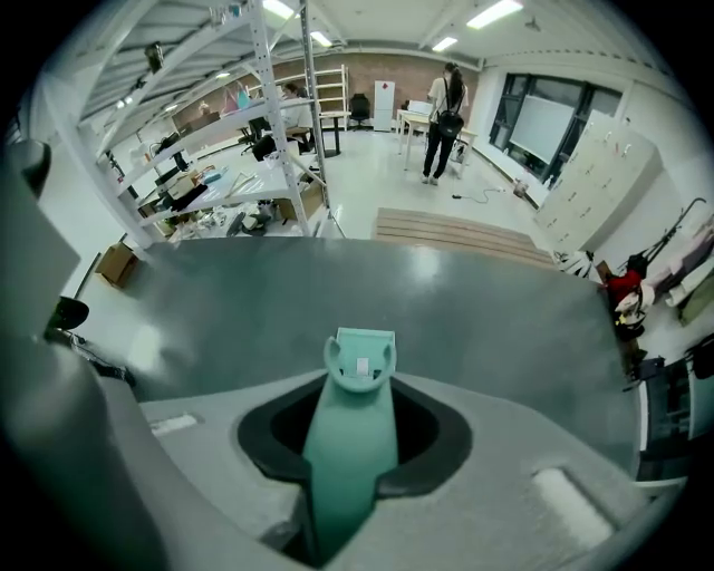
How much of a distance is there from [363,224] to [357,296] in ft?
3.259

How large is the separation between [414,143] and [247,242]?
4.492 m

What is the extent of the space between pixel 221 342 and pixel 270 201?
3.723 ft

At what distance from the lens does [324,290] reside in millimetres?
799

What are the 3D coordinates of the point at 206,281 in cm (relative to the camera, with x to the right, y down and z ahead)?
(-94.4, -2.8, 83.5)

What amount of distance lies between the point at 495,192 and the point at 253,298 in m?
3.507

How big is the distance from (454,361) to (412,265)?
513mm

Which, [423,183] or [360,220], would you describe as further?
[423,183]

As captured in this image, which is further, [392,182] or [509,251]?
[392,182]

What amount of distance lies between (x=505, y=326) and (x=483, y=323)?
5.69 inches

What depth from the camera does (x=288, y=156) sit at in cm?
63.3

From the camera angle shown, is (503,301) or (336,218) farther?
(336,218)

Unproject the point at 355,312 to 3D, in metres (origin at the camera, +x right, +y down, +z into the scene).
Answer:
(-0.017, 0.119, 0.739)

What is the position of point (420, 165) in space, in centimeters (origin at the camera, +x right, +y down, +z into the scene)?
(104.4, -207.5, 244.1)

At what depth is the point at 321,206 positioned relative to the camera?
4.763ft

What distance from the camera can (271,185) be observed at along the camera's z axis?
0.816m

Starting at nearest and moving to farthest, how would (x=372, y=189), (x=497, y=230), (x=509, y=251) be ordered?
(x=509, y=251) < (x=497, y=230) < (x=372, y=189)

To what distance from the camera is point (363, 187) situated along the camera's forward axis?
76.69 inches

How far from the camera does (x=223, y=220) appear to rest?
4.423ft

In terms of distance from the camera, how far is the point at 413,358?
63.2 cm

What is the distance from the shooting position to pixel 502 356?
2.000 ft

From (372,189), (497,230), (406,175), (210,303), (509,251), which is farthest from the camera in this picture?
(406,175)

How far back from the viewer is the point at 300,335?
2.243ft
